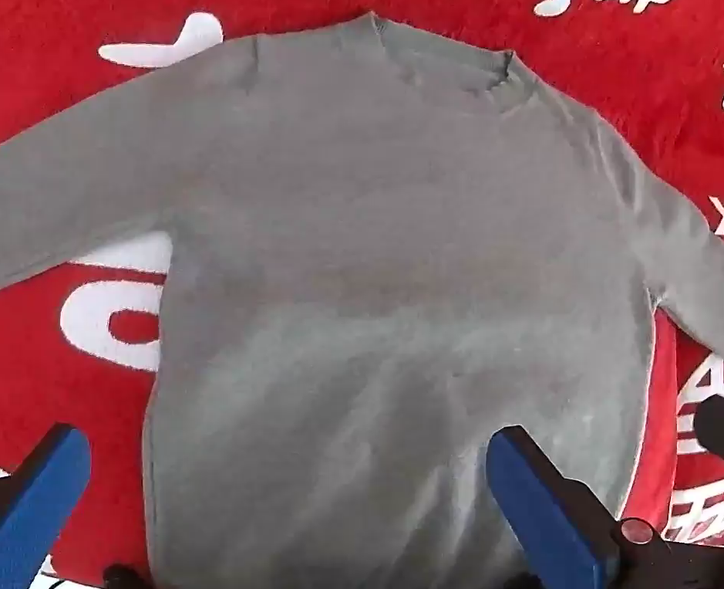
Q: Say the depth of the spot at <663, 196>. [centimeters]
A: around 41.4 cm
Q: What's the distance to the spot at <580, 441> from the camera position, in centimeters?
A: around 33.2 cm
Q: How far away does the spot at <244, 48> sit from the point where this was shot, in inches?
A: around 13.6 in
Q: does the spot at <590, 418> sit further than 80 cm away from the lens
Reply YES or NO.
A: NO
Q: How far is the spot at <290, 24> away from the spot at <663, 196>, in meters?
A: around 0.400 m
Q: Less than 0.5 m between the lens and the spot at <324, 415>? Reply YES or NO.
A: YES
